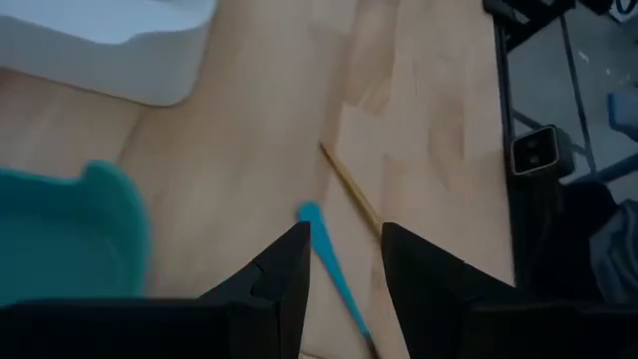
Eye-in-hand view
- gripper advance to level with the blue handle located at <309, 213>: 4.5 in
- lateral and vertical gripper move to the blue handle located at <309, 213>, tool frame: left: 0.7 in and down: 1.8 in
